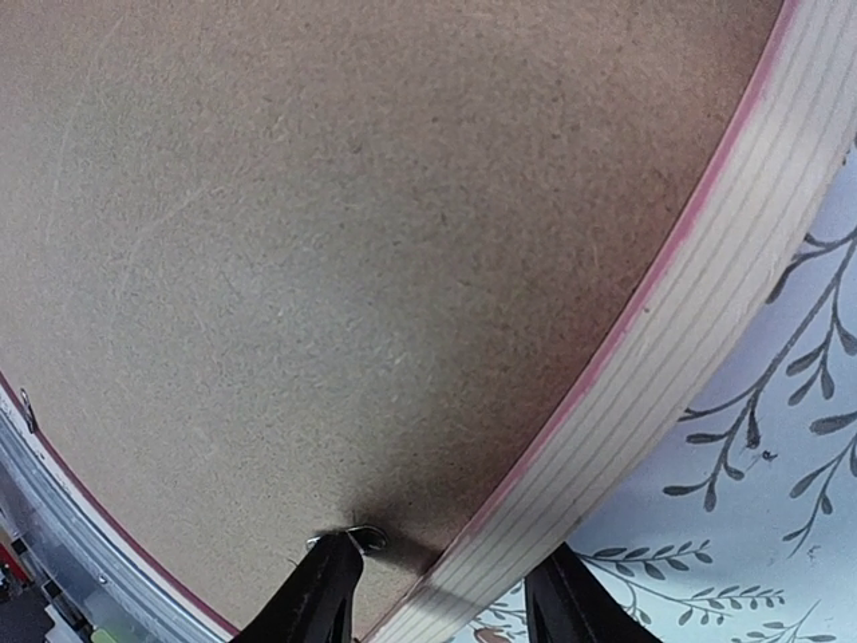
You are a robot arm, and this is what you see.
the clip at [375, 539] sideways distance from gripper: 0.6 inches to the left
